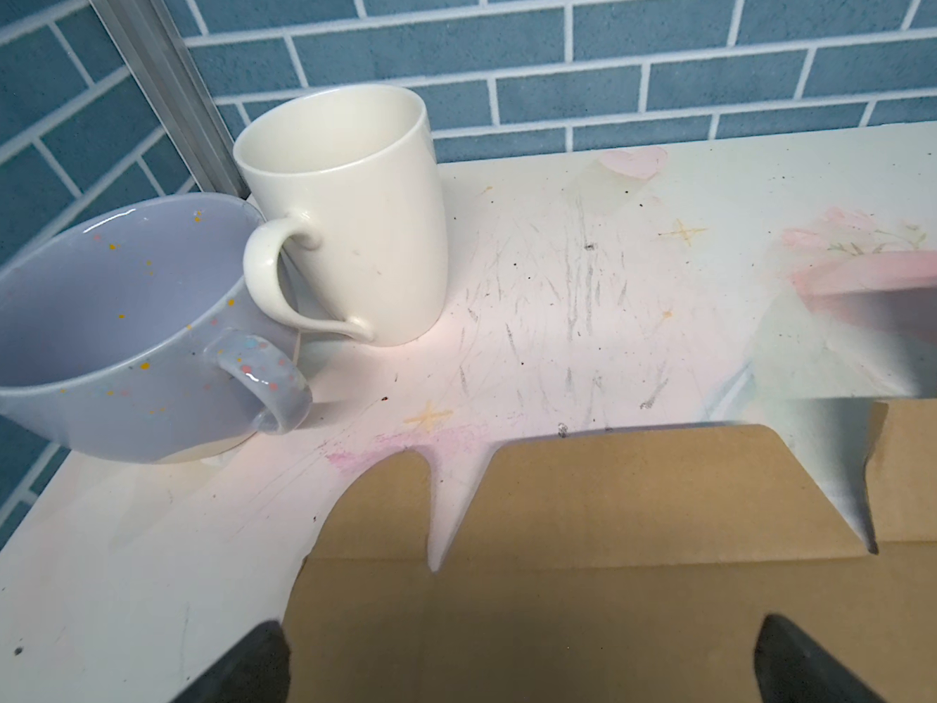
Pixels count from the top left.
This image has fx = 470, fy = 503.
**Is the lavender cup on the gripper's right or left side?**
left

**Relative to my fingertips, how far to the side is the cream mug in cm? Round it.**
left 6

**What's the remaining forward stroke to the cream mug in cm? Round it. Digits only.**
14

